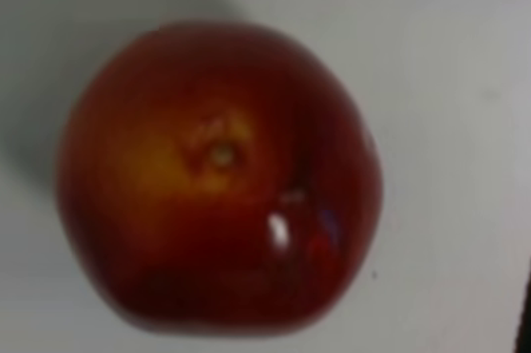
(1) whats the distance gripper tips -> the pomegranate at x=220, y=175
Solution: 29mm away.
